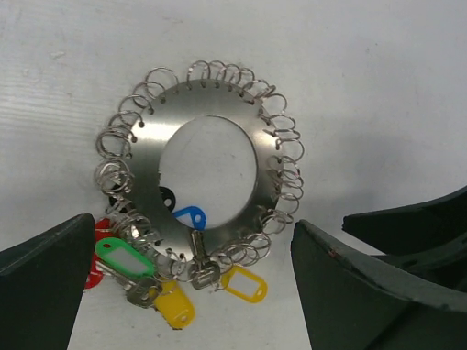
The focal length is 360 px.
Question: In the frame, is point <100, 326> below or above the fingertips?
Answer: below

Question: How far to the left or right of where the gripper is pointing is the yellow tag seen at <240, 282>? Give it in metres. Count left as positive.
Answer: -0.035

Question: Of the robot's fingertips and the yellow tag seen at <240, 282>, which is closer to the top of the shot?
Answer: the robot's fingertips

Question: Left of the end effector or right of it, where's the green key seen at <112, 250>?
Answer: left

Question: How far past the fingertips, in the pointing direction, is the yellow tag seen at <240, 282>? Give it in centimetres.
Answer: 4.5

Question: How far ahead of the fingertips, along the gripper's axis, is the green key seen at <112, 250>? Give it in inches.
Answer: 1.4

